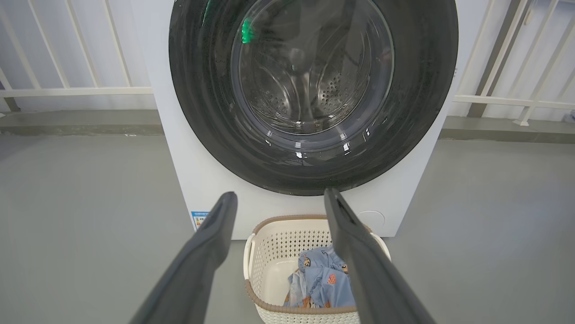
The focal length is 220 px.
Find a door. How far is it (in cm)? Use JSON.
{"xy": [201, 99], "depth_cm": 38.6}
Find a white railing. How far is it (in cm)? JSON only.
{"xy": [72, 90], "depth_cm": 117.4}
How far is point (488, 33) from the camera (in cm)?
113.8
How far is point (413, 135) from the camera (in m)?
0.417
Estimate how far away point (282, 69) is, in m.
0.436
